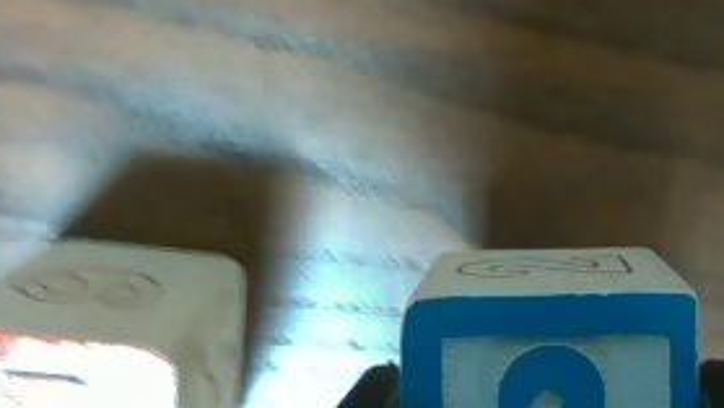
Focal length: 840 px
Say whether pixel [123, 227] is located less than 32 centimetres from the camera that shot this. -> Yes
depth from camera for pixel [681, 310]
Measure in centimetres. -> 7.8 centimetres
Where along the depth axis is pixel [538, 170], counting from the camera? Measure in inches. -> 4.9 inches
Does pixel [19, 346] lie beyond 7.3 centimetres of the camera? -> Yes
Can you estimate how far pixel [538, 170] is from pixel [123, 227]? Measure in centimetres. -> 6.2 centimetres
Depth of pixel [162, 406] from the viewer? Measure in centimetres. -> 10.8 centimetres
